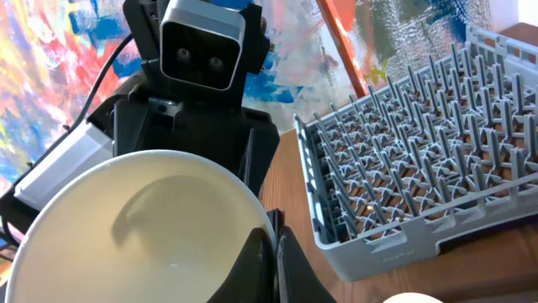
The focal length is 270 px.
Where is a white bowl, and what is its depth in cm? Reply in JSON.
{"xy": [137, 235], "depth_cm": 11.4}
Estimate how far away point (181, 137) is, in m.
0.188
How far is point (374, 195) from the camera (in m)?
0.548
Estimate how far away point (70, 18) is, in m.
0.784
